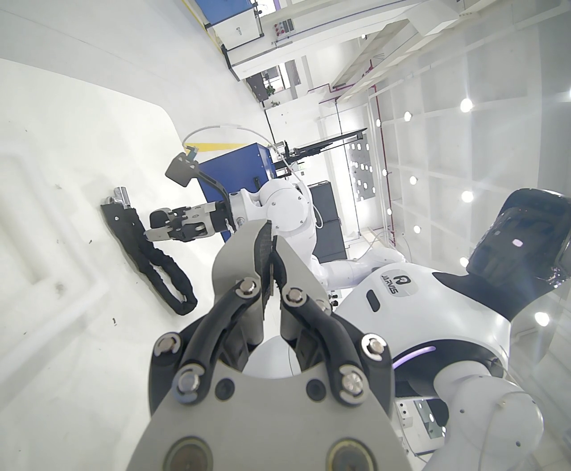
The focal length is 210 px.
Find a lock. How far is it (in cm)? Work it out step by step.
Pixel: (147, 260)
Endpoints: (109, 197), (189, 312)
Apparent span = sqrt((189 - 109)^2 + (312 - 197)^2) = 140 px
Physical span: about 26.9 cm
Distance = focal length * physical span / apparent span = 210 * 26.9 / 140 = 40.4 cm
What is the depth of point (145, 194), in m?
0.456
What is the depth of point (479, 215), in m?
3.916
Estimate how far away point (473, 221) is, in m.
4.098
